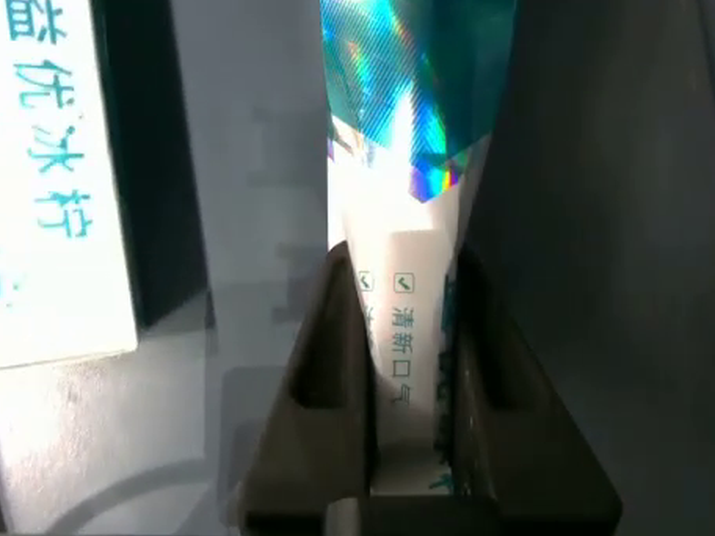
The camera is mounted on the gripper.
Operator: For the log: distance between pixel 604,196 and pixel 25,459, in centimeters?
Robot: 22 centimeters
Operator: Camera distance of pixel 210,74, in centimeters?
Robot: 16 centimeters
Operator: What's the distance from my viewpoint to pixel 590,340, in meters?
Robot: 0.20 meters
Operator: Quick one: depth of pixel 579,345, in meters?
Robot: 0.20 meters
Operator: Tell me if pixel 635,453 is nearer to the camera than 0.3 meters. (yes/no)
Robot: yes
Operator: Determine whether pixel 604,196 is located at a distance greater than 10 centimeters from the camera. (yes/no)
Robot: yes
